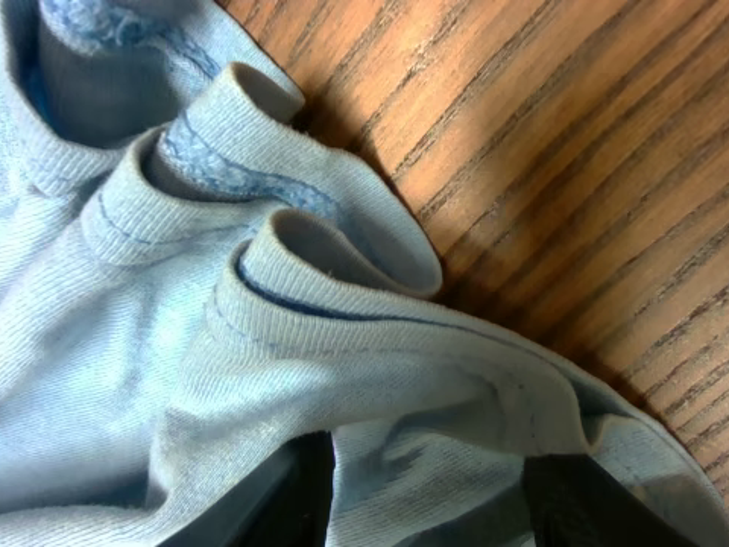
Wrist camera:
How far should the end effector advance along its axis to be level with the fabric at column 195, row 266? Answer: Approximately 0.4 inches.
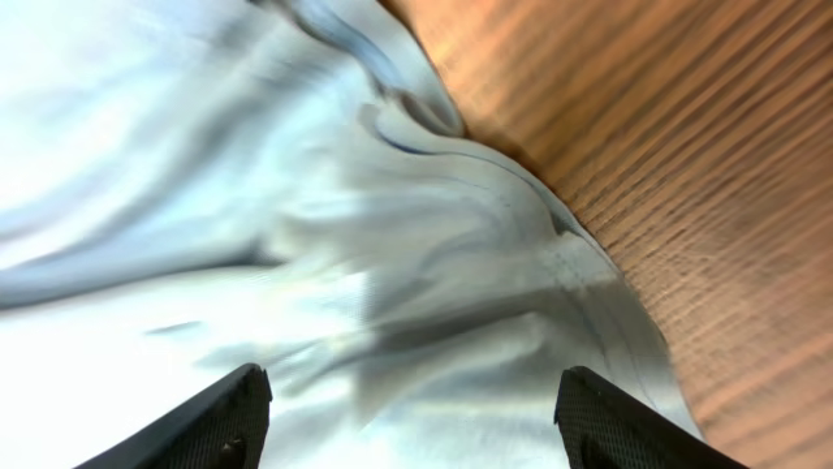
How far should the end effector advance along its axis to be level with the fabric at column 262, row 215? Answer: Approximately 2.5 inches.
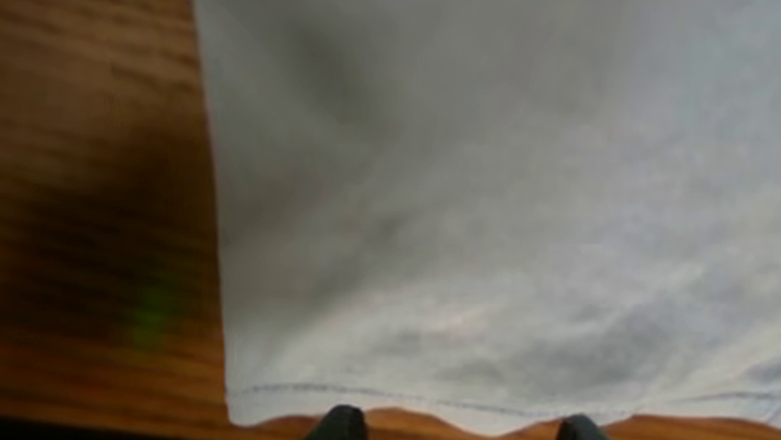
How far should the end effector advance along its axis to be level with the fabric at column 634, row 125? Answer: Approximately 2.0 inches.
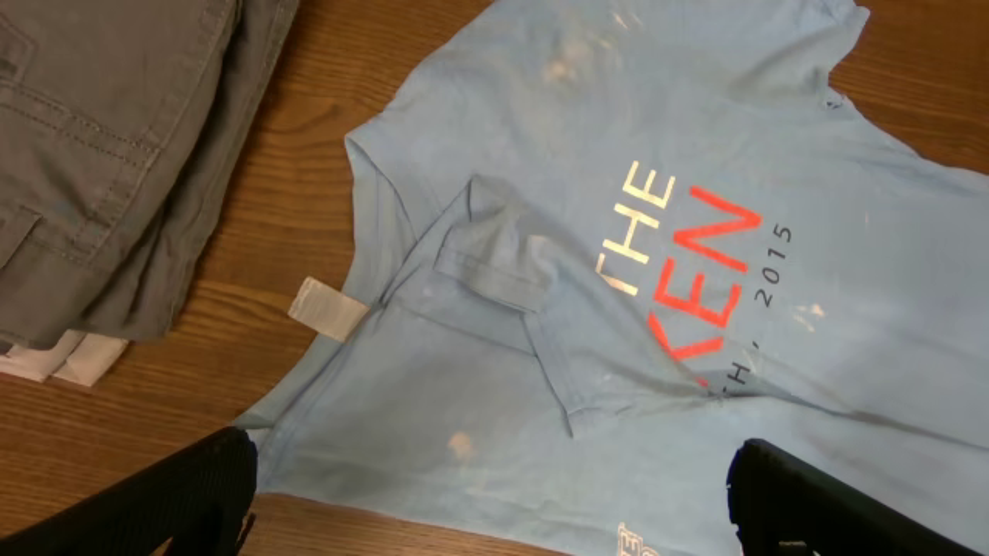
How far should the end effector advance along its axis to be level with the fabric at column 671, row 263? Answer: Approximately 9.3 inches.
